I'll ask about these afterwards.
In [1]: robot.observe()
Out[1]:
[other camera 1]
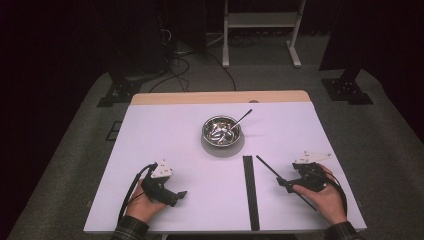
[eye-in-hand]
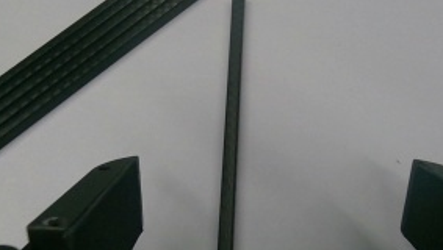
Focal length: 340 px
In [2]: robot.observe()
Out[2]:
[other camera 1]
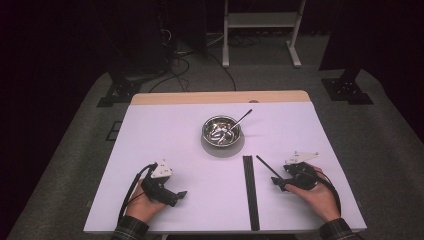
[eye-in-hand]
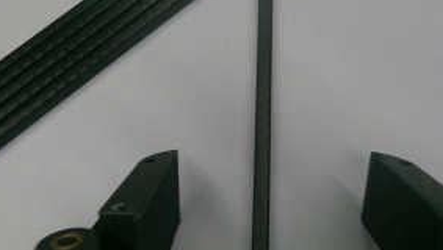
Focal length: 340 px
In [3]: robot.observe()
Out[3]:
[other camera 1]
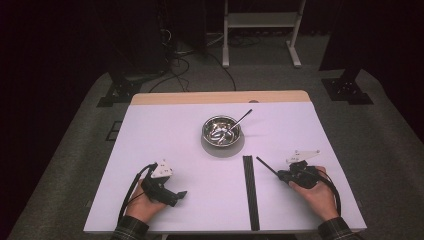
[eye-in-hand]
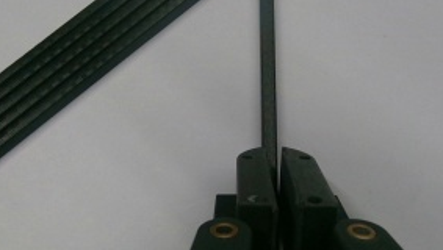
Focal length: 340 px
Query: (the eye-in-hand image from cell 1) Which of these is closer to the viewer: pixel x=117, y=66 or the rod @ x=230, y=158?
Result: The rod @ x=230, y=158.
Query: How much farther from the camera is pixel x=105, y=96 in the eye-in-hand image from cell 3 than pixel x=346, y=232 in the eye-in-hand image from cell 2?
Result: 3.3 cm.
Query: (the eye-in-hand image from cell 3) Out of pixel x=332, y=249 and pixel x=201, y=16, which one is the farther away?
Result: Pixel x=201, y=16.
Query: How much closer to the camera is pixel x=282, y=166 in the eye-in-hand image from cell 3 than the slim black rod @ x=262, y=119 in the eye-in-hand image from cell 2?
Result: 2.8 cm.
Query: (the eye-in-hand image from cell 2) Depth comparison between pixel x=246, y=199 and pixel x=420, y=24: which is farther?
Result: Pixel x=420, y=24.
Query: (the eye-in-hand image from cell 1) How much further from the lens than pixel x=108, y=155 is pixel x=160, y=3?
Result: 3.6 cm.
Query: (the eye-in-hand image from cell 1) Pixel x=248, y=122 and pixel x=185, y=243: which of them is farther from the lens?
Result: Pixel x=248, y=122.
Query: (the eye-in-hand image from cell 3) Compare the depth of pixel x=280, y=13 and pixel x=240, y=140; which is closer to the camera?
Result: Pixel x=240, y=140.
